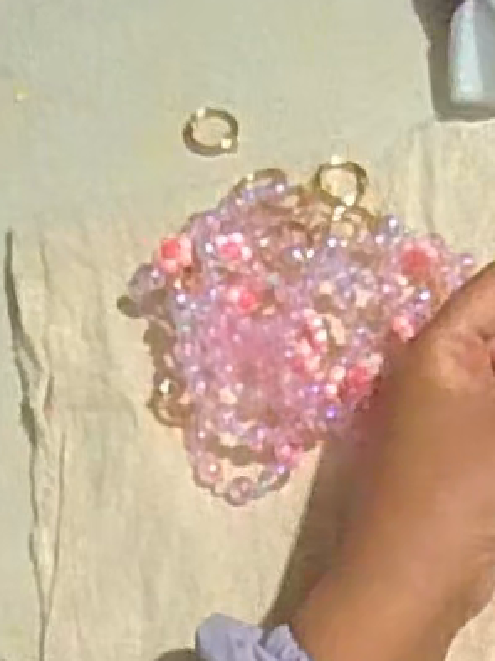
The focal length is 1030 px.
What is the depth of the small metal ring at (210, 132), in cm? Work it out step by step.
Edge pixels: (181, 133), (239, 133)
Real size: about 2.5 cm
Apparent size = 239 - 181 = 58 px
Depth = focal length * real size / apparent size = 1030 * 2.5 / 58 = 44.4 cm
